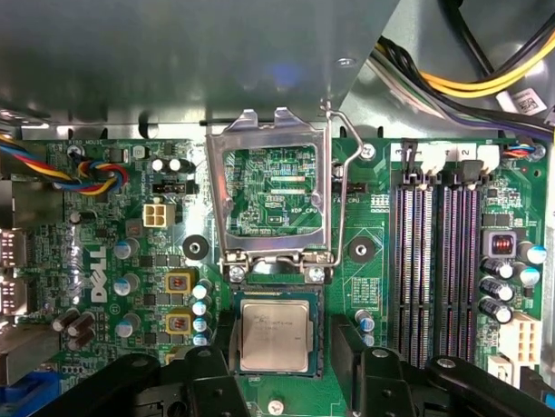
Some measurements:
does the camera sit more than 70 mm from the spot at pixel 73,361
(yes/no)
Yes
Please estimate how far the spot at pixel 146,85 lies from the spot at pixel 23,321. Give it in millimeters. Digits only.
134
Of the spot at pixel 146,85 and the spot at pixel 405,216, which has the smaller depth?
spot at pixel 146,85
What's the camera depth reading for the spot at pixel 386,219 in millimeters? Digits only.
160
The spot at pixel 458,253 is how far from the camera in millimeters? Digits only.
154
